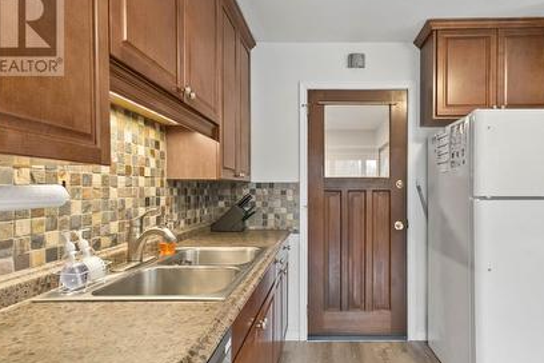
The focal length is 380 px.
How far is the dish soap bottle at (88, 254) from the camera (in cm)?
130.0
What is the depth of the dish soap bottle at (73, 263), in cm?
120.8
